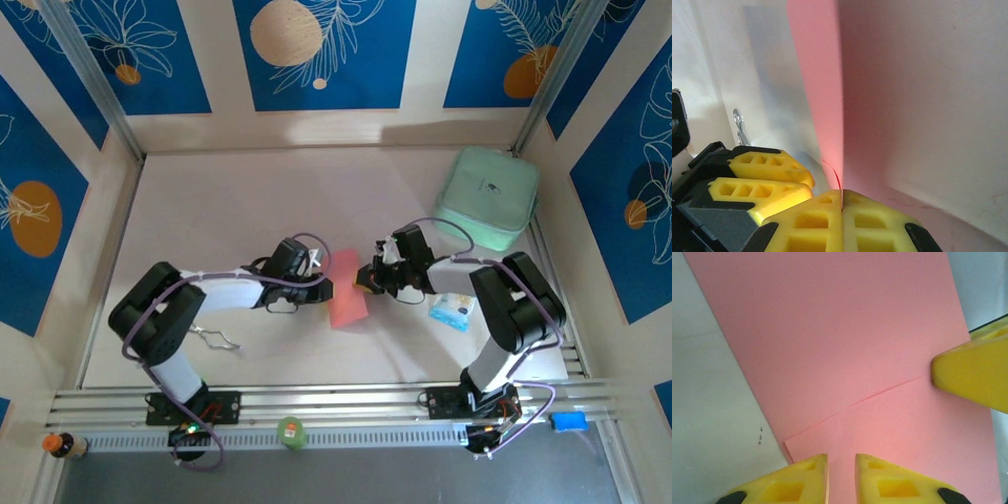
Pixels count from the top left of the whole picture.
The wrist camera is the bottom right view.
Question: Tell me the distance from the viewpoint to the paper @ column 838, row 337.
Answer: 11.1 cm.

Question: Depth to the spot at column 783, row 376, please.
Answer: 9.8 cm.

Question: What's the range from the camera to the spot at column 842, row 404?
Answer: 11.5 cm.

Question: Estimate the distance between the camera and the spot at column 802, row 470.
Answer: 7.7 cm.

Question: how far away is the spot at column 817, row 322 from the camera in this shot
Answer: 10.5 cm.

